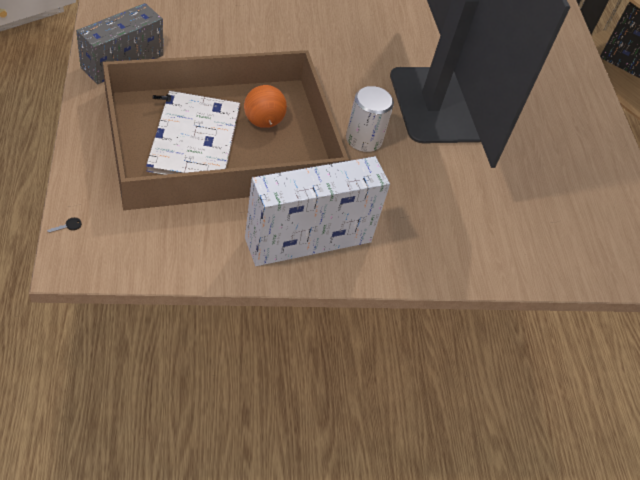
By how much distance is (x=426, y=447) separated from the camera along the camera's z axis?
2.057 meters

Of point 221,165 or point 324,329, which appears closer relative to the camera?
point 221,165

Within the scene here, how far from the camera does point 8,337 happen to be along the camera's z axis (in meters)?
2.073

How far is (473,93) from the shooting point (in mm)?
1490

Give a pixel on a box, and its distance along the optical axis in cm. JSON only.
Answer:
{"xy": [120, 40], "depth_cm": 153.7}

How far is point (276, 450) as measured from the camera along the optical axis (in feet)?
6.540

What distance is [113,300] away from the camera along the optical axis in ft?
4.288

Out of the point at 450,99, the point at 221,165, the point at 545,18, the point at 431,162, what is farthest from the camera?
the point at 450,99

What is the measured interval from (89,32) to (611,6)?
257.3 centimetres

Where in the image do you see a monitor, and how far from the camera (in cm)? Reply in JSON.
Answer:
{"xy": [484, 68], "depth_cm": 143.8}

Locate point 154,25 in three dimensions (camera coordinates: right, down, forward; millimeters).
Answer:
(-324, -419, 1575)

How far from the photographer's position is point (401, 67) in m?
1.724

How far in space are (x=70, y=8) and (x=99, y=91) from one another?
1.501 meters

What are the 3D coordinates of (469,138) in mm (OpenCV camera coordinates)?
(301, -204, 1621)

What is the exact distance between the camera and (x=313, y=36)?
176.0cm

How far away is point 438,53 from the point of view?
1581 mm

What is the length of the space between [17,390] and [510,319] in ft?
4.440

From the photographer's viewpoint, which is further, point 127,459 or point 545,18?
point 127,459

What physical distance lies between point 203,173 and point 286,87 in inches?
14.06
